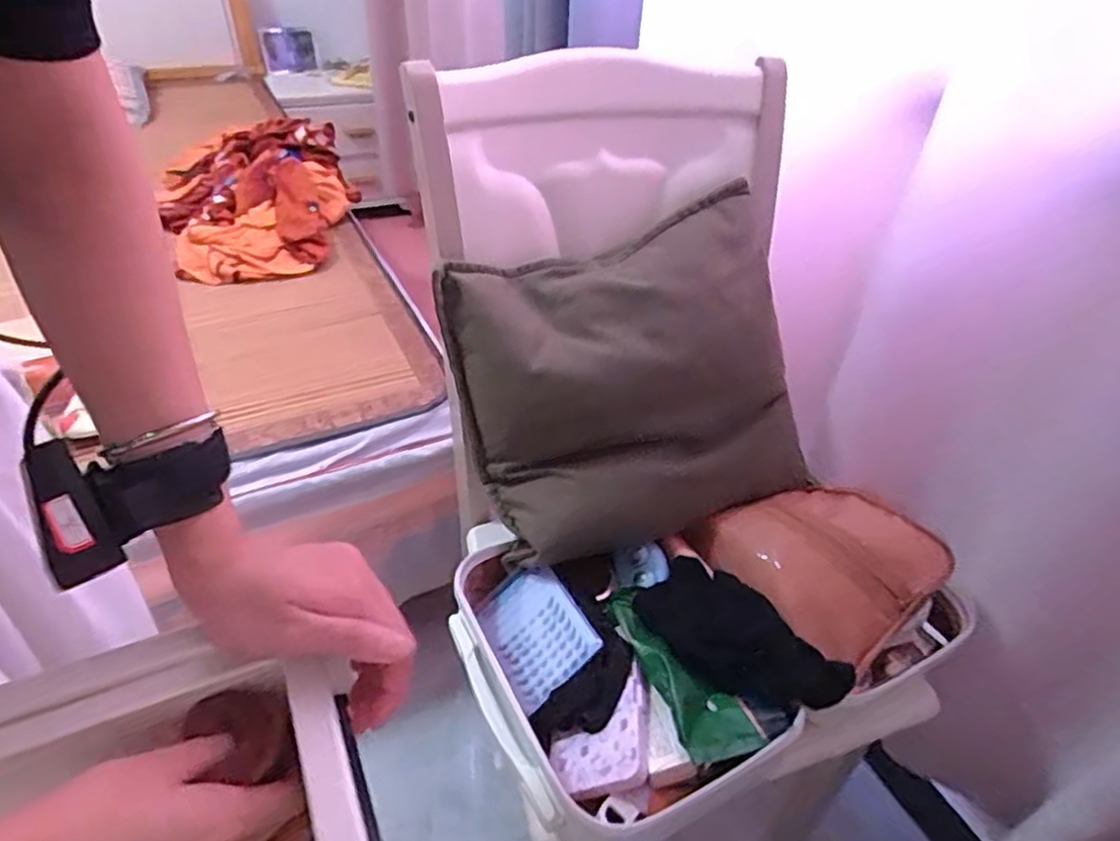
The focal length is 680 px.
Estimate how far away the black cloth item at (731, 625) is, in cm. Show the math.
Edge pixels: (668, 564), (840, 701)
Actual size ≈ 20.6 cm
Size in pixels = √((840 - 668)² + (701 - 564)²) = 220 px
Distance = focal length · actual size / size in pixels = 680 · 20.6 / 220 = 63.7 cm
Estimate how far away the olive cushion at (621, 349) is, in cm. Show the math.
Edge pixels: (462, 423), (779, 334)
Actual size ≈ 34.1 cm
Size in pixels = √((779 - 462)² + (423 - 334)²) = 329 px
Distance = focal length · actual size / size in pixels = 680 · 34.1 / 329 = 70.5 cm
